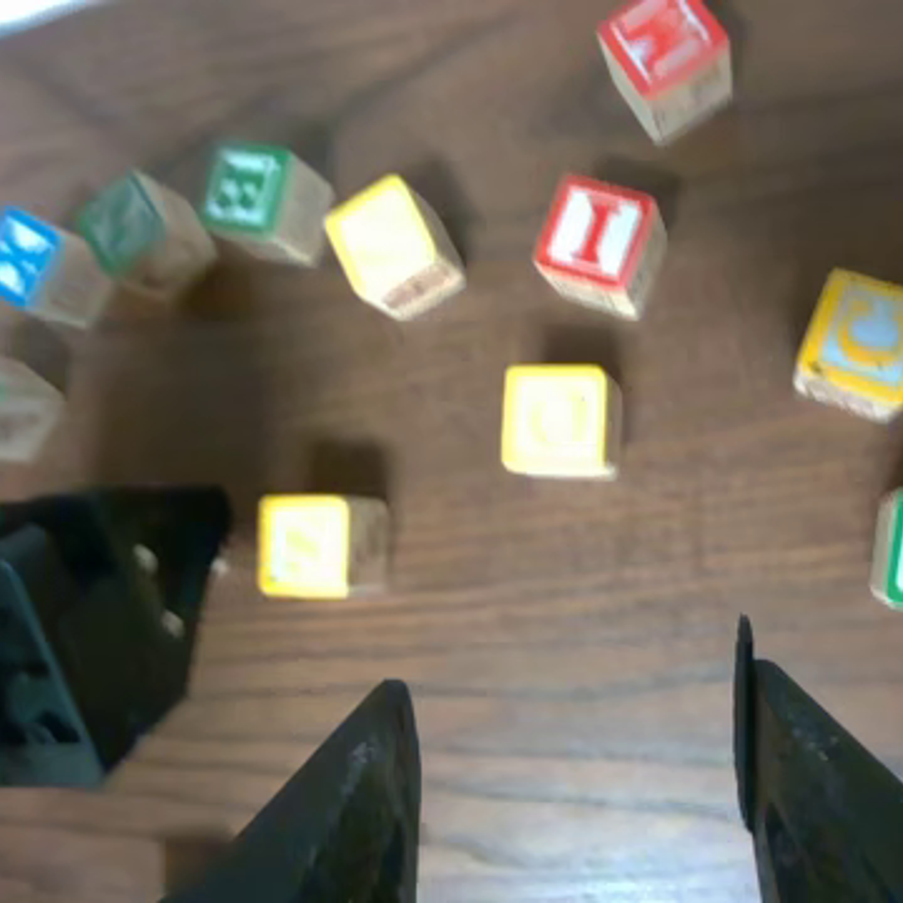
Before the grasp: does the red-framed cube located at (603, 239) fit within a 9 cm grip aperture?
Yes.
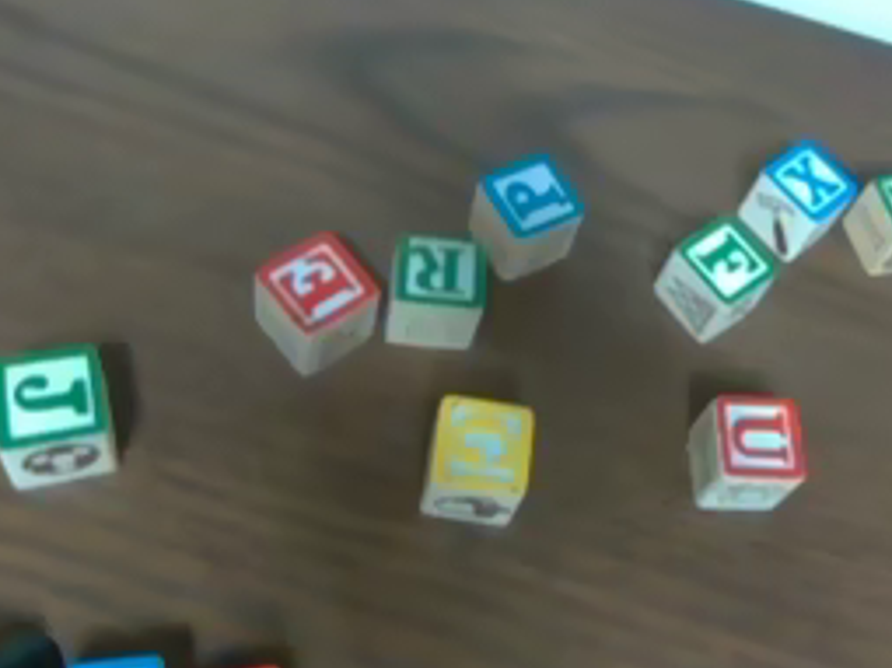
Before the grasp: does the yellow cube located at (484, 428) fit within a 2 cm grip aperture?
No.
